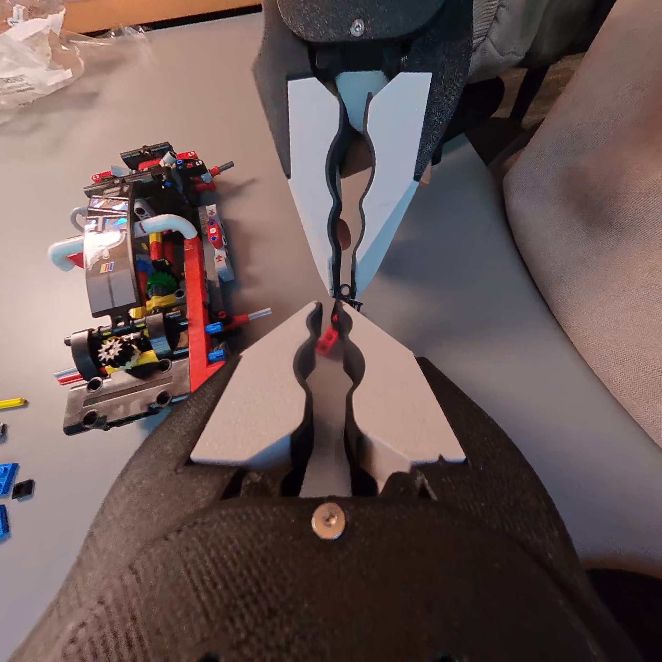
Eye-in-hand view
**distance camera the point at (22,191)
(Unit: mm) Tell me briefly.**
The point at (22,191) lies at roughly 274 millimeters from the camera.

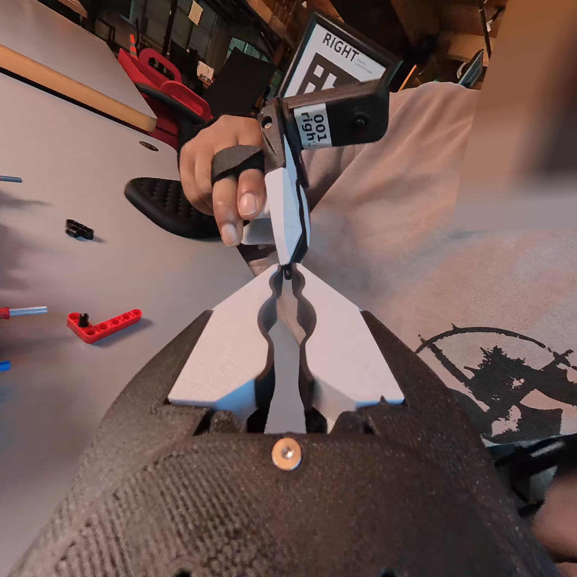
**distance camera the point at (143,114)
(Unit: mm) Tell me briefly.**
The point at (143,114) lies at roughly 516 millimeters from the camera.

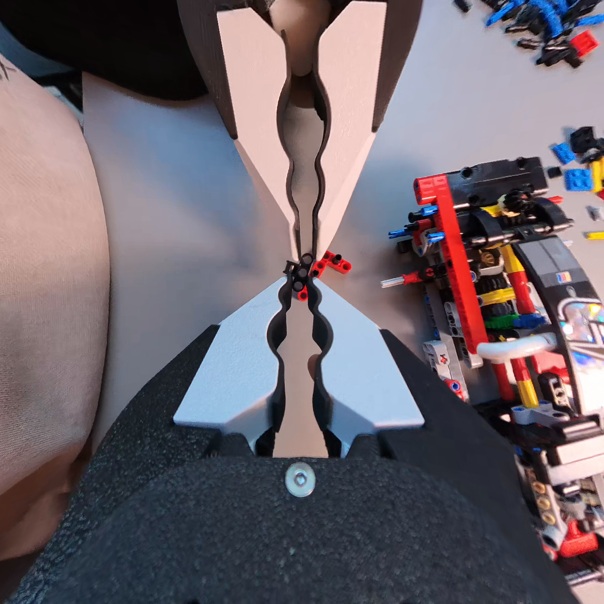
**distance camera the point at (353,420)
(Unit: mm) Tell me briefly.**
The point at (353,420) lies at roughly 67 millimeters from the camera.

